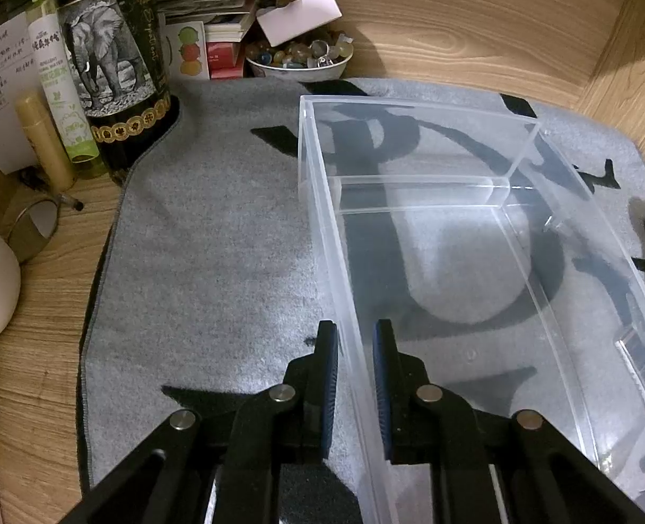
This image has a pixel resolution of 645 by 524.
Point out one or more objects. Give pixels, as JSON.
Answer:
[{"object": "clear plastic bin", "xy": [335, 245]}]

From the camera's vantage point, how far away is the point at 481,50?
324mm

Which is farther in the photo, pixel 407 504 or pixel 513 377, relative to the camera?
pixel 513 377

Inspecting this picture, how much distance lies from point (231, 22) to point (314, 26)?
7.7 centimetres

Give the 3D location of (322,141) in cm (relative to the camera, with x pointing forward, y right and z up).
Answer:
(17.4, -0.1, 6.7)

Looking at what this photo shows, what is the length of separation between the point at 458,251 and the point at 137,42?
0.812 ft

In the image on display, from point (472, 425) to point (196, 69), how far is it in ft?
0.973

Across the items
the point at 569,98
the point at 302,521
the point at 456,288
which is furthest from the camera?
the point at 569,98

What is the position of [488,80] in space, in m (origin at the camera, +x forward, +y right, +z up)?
(0.362, 0.228, 0.255)

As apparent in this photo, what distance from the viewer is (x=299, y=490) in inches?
4.82

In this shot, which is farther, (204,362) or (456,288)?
(456,288)

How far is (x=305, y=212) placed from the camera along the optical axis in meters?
0.207

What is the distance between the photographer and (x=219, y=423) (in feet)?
0.245

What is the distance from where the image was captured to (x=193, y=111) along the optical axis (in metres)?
0.237

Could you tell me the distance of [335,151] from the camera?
18.2 cm

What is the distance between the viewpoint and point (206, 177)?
0.218 metres

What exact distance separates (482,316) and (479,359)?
0.028m

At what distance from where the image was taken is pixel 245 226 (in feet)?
0.654
